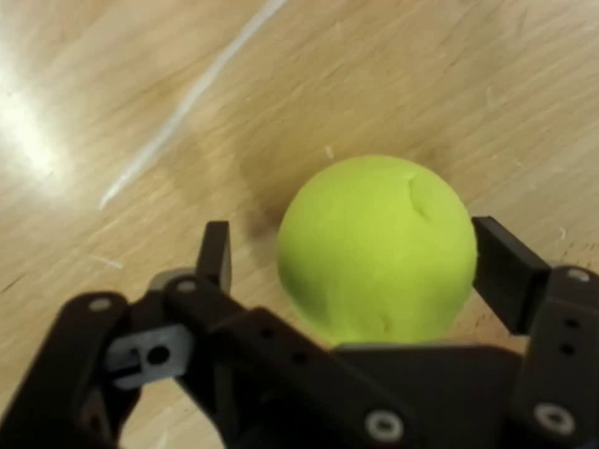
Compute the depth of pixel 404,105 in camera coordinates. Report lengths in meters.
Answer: 0.151 m
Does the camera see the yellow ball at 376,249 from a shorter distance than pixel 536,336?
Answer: no
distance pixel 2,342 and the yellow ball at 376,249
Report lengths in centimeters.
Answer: 15.2 cm
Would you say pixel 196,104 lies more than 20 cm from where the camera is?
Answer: no
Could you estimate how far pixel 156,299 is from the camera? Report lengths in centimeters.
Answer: 11.2 cm
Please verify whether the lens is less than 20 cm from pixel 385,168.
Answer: yes
